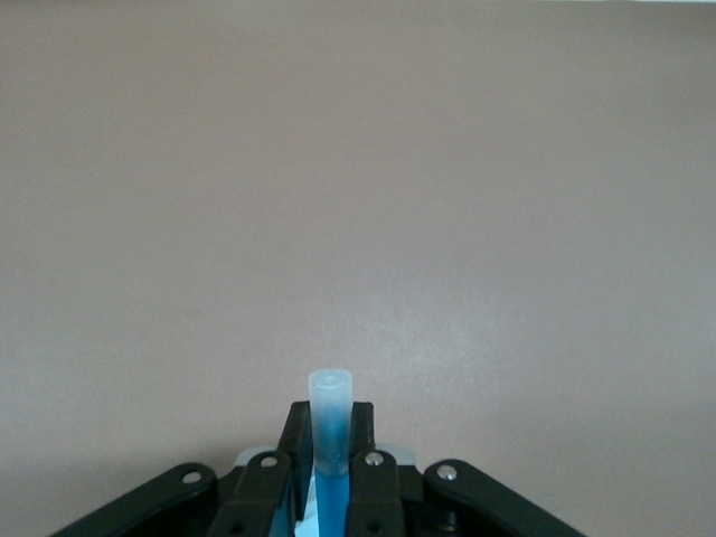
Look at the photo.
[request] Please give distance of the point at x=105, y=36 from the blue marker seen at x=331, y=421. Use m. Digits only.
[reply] 0.413
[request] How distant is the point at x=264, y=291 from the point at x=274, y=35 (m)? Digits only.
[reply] 0.243
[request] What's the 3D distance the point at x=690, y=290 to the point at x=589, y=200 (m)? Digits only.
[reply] 0.109
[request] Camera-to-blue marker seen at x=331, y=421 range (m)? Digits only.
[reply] 0.144
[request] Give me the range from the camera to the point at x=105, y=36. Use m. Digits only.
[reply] 0.381
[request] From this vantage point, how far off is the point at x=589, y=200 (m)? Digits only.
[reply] 0.371
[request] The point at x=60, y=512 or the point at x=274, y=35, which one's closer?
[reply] point at x=60, y=512
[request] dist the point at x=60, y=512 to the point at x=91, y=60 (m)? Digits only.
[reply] 0.353
